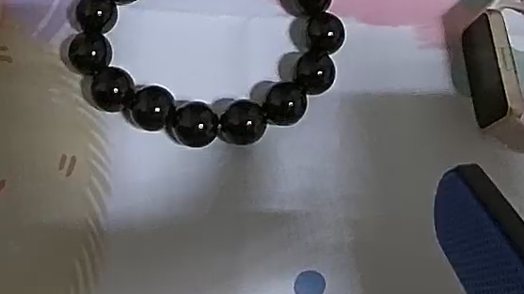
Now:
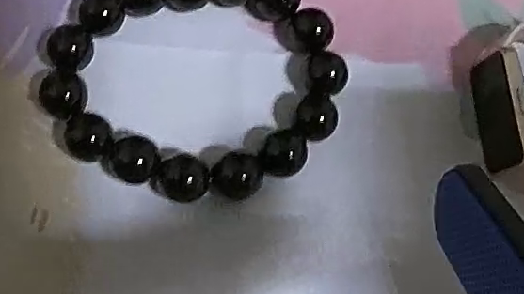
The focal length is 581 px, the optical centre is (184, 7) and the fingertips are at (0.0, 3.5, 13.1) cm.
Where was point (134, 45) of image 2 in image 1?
[153, 11]
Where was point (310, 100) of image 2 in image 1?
[310, 57]
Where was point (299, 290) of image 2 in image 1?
[299, 232]
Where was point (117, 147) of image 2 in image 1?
[136, 97]
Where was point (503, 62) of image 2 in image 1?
[489, 23]
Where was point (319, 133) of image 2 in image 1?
[317, 86]
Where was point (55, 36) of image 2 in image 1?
[83, 3]
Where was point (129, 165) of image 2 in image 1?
[147, 113]
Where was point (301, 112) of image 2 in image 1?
[301, 67]
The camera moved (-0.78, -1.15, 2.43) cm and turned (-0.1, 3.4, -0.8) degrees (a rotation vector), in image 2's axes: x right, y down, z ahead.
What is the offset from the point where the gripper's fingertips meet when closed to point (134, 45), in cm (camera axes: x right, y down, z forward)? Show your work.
Match in image 1: (153, 11)
Lens distortion: small
With the camera's turn undone = (153, 11) rotated by (0.1, -3.4, 0.8) degrees = (118, 9)
Parallax in y = 9 − 45 = -36 px
Pixels from centre = 9 − 7 = 2 px
Depth = (focal length × move down − pixels from centre × move ahead) / parallax = (581 × (-1.15) − 2 × 2.43) / (-36) = (-668.15 − 4.86) / (-36) = -673.01 / (-36) = 18.7 cm
Right of the camera = (x − centre x) × depth / focal length = (134 − 184) × 18.7 / 581 = -1.6 cm
Down from the camera = (y − centre y) × depth / focal length = (45 − 7) × 18.7 / 581 = 1.2 cm
Offset = (right, down, depth) − fingertips = (-1.6, 1.2, 18.7) − (0.0, 3.5, 13.1) = (-1.6, -2.3, 5.6) cm
Between the fingers? no
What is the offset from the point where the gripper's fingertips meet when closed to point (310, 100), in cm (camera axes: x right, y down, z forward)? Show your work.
Match in image 1: (310, 57)
Lens distortion: small
With the camera's turn undone = (310, 57) rotated by (0.1, -3.4, 0.8) degrees = (274, 57)
Parallax in y = 57 − 100 = -43 px
Pixels from centre = 57 − 7 = 50 px
Depth = (focal length × move down − pixels from centre × move ahead) / parallax = (581 × (-1.15) − 50 × 2.43) / (-43) = (-668.15 − 121.5) / (-43) = -789.65 / (-43) = 18.4 cm
Right of the camera ≈ 4.1 cm
Down from the camera ≈ 3.1 cm
Offset = (right, down, depth) − fingertips = (4.1, 3.1, 18.4) − (0.0, 3.5, 13.1) = (4.1, -0.4, 5.3) cm
Between the fingers? no
